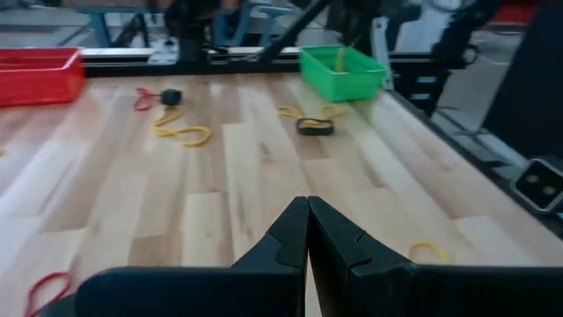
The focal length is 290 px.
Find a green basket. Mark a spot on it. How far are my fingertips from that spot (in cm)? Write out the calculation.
Where the fingertips would meet: at (309, 210), depth ≈ 11.0 cm
Green basket: at (353, 84), depth ≈ 48.1 cm
Forward = object depth - fingertip depth = 48.1 - 11.0 = 37.1 cm
Right of the fingertips ≈ 10.8 cm
Down from the fingertips ≈ -14.8 cm
Distance = √(forward² + right² + down²) = √(37.1² + 10.8² + (-14.8)²) = 41.4 cm
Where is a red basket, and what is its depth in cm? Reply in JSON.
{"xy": [41, 71], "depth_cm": 39.8}
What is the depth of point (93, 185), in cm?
30.3
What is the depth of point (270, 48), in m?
0.576
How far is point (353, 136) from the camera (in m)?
0.412
